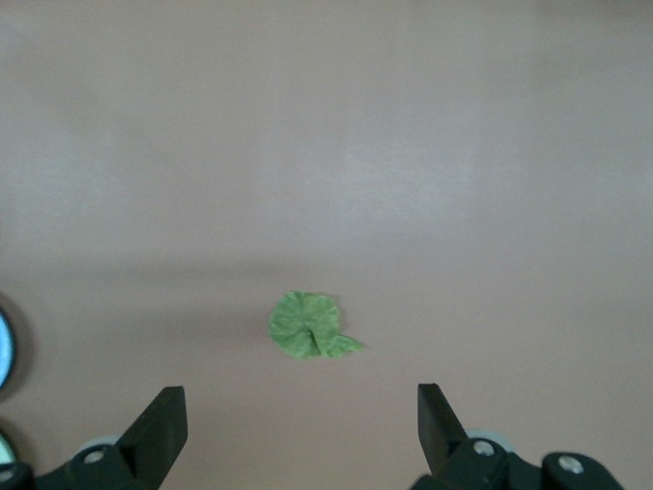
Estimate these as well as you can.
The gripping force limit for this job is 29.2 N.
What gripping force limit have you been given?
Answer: The gripping force limit is 29.2 N.
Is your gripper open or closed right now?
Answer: It's open.
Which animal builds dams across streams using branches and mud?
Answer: The beaver.
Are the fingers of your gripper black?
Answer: Yes, they're black.
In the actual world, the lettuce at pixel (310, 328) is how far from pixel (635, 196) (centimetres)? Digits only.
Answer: 54.0
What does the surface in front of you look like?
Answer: It's a plain, smooth, beige-grey surface with a slight sheen.
